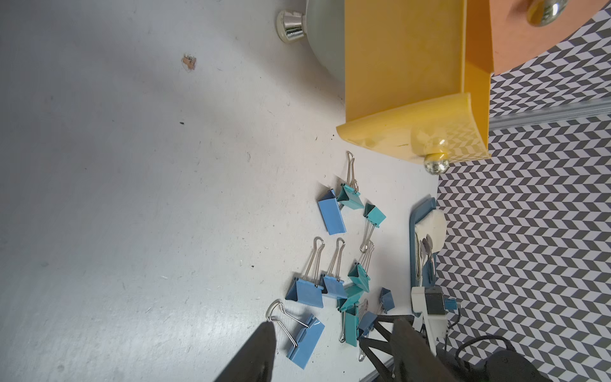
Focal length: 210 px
[INFO] required lateral move for the blue binder clip at [304, 292]: left
